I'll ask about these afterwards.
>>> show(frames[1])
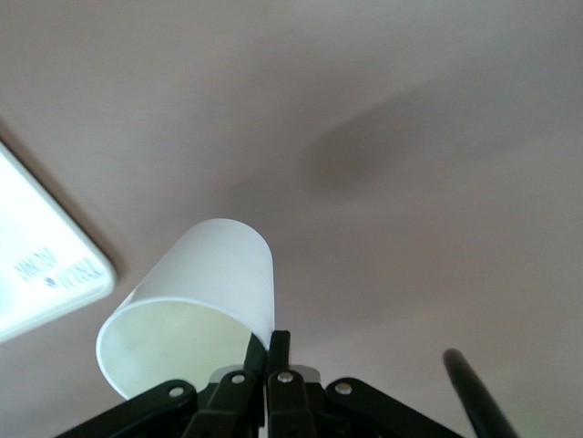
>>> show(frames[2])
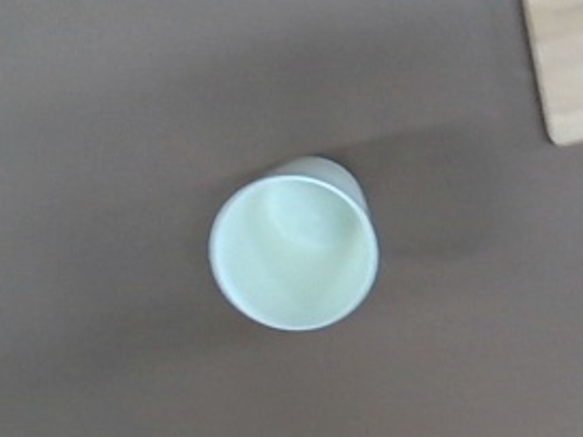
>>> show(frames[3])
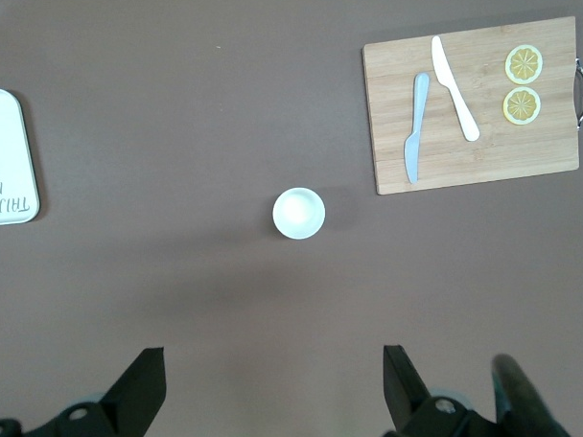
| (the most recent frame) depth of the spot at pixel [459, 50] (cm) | 57.9 |
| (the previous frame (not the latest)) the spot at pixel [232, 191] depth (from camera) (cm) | 46.9 |
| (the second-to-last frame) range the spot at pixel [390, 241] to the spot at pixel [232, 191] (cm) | 9.2 |
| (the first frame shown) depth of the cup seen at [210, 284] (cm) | 14.2 |
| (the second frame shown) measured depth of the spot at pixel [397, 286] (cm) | 47.2 |
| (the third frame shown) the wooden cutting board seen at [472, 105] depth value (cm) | 58.9 |
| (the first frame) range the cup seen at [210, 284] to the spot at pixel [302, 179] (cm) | 15.8 |
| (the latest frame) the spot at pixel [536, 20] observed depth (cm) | 58.1 |
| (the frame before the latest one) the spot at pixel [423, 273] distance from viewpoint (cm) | 46.7 |
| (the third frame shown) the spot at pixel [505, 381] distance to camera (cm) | 11.9 |
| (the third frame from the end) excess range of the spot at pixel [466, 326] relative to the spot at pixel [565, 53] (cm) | 11.3 |
